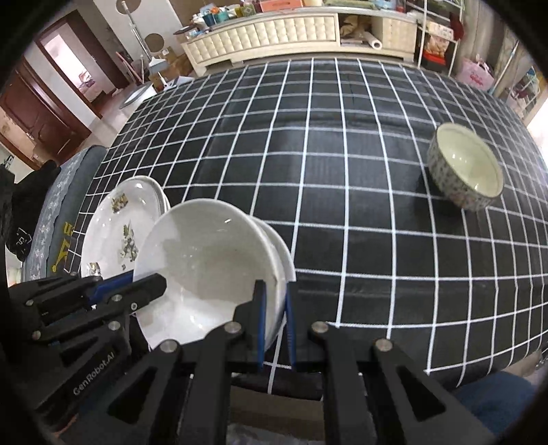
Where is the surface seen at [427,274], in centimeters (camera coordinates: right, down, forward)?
(15.5, 4.2, 16.7)

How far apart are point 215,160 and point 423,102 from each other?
1.220 ft

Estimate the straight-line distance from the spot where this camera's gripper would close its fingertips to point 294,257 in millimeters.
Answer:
78

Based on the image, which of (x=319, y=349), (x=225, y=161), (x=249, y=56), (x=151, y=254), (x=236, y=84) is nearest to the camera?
(x=319, y=349)

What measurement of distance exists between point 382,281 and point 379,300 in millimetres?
18

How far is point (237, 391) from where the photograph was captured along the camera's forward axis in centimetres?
16.4

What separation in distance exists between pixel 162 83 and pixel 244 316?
1.950 m

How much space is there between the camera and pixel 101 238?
23.9 centimetres

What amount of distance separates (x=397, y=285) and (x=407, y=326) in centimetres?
4.2

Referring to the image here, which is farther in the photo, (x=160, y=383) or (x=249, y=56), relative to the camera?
(x=249, y=56)

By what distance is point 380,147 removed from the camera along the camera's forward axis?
0.229m

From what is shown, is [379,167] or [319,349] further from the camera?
[379,167]

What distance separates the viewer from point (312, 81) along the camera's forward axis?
307 millimetres

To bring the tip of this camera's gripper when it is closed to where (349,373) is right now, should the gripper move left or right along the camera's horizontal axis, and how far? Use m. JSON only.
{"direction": "right", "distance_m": 0.023}

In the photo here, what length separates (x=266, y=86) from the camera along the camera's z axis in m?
0.326

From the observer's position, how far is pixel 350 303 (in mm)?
177

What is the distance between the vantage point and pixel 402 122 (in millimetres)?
237

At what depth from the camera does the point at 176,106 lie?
377mm

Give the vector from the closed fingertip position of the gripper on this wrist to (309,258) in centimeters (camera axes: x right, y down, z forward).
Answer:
(3.3, -1.1, 7.1)

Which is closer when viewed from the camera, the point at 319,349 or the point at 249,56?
the point at 319,349

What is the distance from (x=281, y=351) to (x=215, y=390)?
14.2 centimetres

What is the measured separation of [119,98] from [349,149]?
11.339 ft

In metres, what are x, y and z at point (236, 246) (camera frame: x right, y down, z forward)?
(-0.028, 0.011, 0.153)

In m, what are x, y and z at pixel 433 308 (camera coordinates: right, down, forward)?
(0.158, 0.076, 0.153)

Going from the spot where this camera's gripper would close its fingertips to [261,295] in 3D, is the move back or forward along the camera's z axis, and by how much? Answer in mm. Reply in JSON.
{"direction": "back", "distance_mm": 27}

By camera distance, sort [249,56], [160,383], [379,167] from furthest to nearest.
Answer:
[249,56]
[379,167]
[160,383]

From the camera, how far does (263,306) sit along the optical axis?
95 mm
